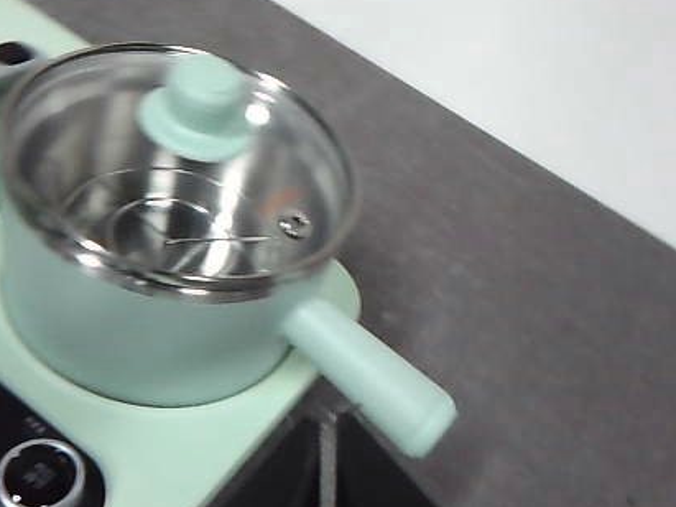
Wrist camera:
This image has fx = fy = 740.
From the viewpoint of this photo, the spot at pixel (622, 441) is 50.1 centimetres away.
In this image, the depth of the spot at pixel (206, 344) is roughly 31.3 centimetres.
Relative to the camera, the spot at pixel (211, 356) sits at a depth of 32.2 centimetres.
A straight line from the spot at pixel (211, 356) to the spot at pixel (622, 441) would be 31.4 centimetres long.
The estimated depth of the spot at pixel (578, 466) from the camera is 47.4 centimetres.
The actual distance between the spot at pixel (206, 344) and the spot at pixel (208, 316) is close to 2.0 centimetres.
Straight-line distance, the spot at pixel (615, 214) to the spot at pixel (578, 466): 29.9 centimetres.
